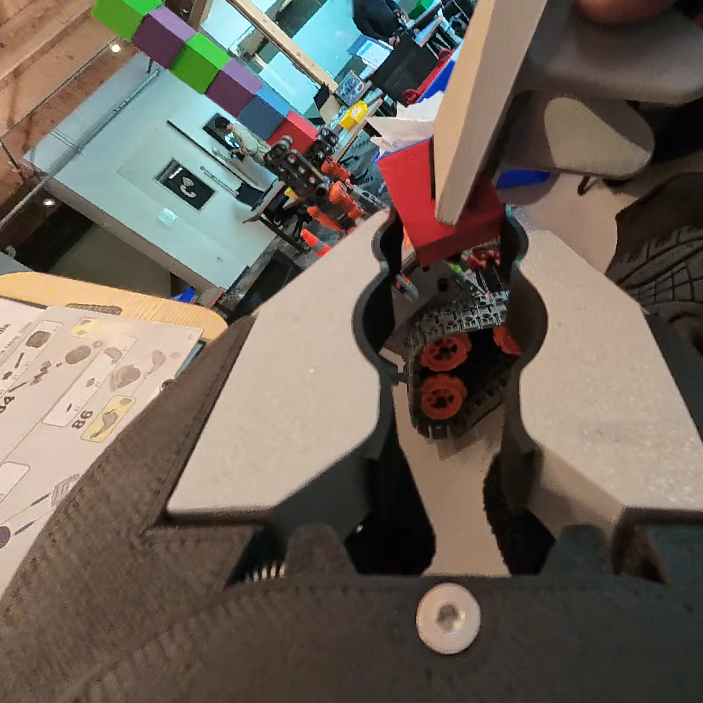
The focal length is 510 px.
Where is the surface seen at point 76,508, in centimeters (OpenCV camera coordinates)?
(-3.2, 1.8, 7.5)

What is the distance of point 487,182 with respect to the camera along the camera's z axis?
120 millimetres

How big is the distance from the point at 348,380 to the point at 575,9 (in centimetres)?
9.9

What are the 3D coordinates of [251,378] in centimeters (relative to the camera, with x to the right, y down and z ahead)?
(-1.4, 0.3, 8.7)

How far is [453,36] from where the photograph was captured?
417.2 cm

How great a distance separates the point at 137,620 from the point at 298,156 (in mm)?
271

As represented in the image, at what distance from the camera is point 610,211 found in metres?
0.369

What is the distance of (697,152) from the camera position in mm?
320

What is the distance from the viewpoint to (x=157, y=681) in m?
0.055

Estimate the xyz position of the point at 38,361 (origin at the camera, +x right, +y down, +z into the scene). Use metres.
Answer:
(-0.204, -0.001, 0.404)

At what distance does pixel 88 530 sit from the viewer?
7.2cm

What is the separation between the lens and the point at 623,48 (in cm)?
9.9

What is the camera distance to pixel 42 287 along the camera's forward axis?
45.7 centimetres

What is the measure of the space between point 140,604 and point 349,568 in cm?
2.2

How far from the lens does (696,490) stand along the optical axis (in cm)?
6.1
